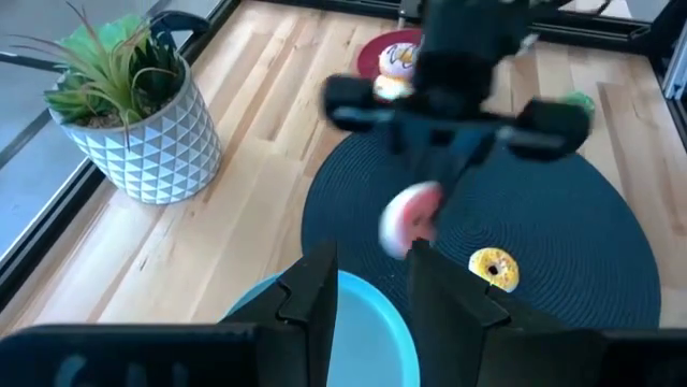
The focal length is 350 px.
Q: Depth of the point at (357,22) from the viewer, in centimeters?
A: Estimated at 65.4 cm.
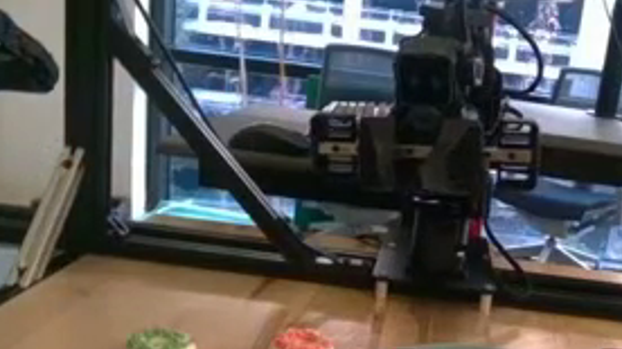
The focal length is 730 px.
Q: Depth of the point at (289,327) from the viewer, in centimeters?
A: Estimated at 62.3 cm.
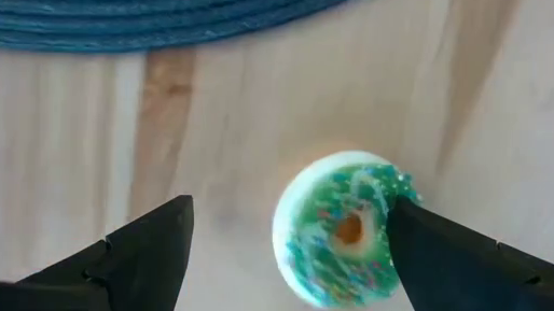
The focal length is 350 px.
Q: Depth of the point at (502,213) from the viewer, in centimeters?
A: Estimated at 15.9 cm.
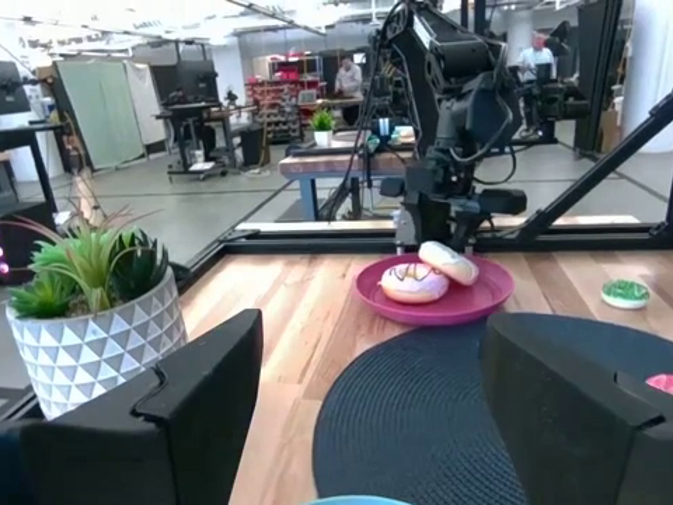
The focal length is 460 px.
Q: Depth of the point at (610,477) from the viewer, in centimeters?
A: Estimated at 6.3 cm.
